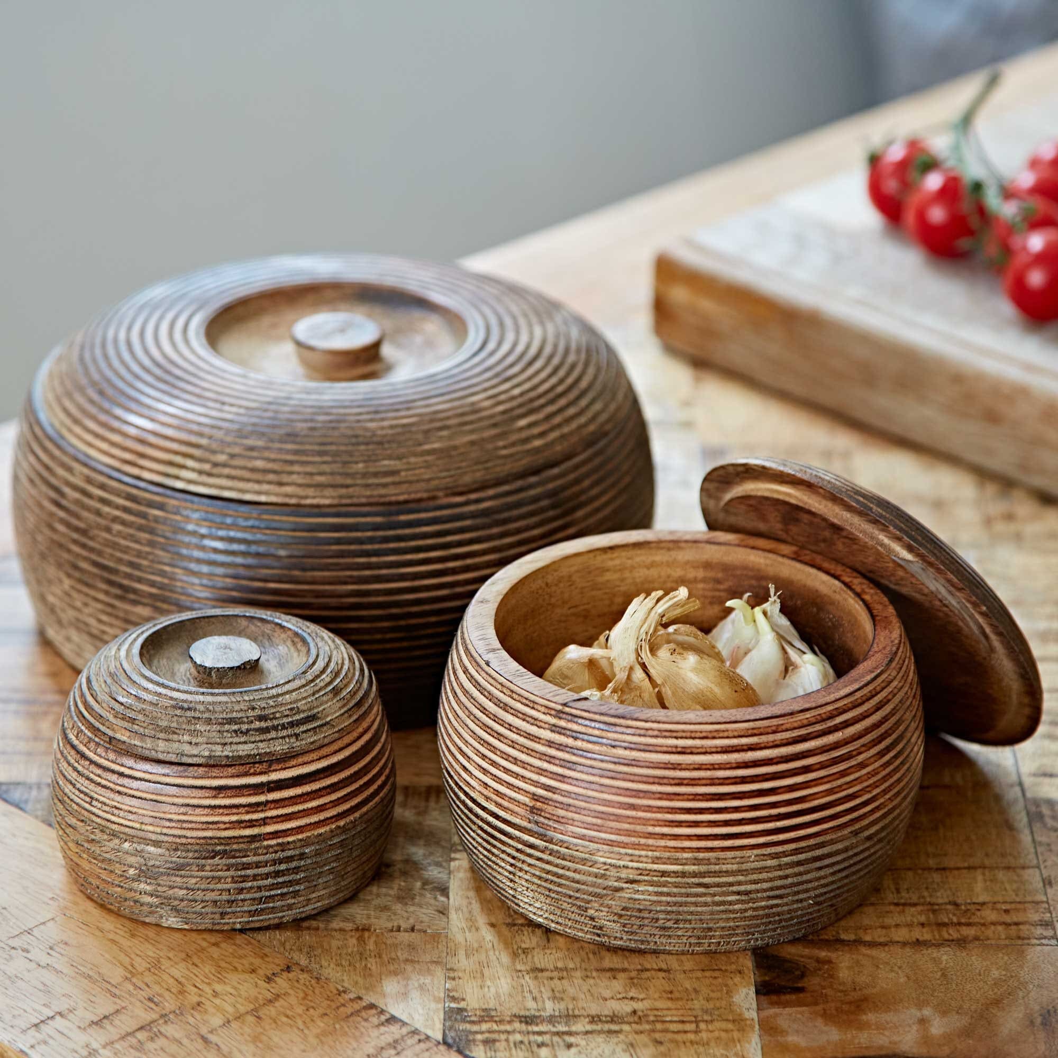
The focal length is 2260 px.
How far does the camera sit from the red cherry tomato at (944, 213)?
around 76.4 centimeters
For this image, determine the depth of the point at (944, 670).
around 55.3 centimeters
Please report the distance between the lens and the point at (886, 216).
around 81.1 centimeters
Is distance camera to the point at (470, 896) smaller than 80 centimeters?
yep
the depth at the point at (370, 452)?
around 56.1 centimeters
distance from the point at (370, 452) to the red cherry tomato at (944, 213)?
around 28.5 centimeters
